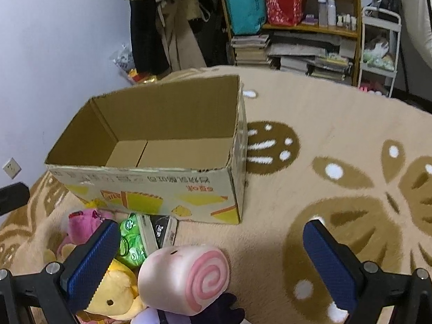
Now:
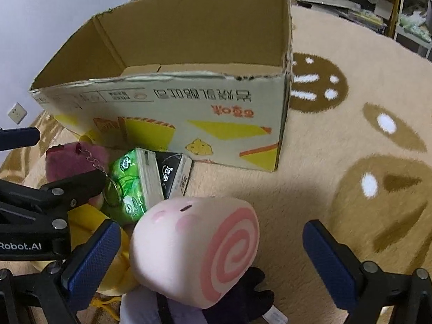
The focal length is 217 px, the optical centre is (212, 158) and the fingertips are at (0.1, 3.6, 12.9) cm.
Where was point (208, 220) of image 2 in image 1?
[188, 257]
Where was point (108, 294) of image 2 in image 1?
[119, 320]
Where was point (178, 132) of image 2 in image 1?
[165, 202]
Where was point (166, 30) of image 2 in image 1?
[150, 114]
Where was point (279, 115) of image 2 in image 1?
[230, 189]
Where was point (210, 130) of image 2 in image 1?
[187, 200]
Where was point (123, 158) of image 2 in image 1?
[127, 221]
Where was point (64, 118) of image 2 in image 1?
[75, 188]
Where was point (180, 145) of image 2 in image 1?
[168, 210]
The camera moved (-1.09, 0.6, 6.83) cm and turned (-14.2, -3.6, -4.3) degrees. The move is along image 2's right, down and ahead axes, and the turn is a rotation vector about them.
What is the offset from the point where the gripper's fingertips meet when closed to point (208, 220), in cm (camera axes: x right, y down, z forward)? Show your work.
Same point in image 1: (188, 257)
Lens distortion: too large to triangulate
Depth by eye ≈ 10.3 cm
Right of the camera = (x - centre x) * depth / focal length = (208 - 212) * 10.3 / 217 = -0.2 cm
Down from the camera = (y - centre y) * depth / focal length = (220 - 158) * 10.3 / 217 = 2.9 cm
From the fingertips = (right, down, depth) - fingertips = (-0.2, 2.9, 10.3) - (0.1, 3.6, 12.9) = (-0.3, -0.7, -2.6) cm
Would closing now pinch that exact spot? maybe
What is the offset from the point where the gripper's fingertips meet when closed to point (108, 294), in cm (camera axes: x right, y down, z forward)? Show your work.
Same point in image 1: (119, 320)
Lens distortion: too large to triangulate
Depth by eye ≈ 11.1 cm
Right of the camera ≈ -6.9 cm
Down from the camera ≈ 9.0 cm
From the fingertips = (right, down, depth) - fingertips = (-6.9, 9.0, 11.1) - (0.1, 3.6, 12.9) = (-7.0, 5.4, -1.8) cm
Would closing now pinch that exact spot? no
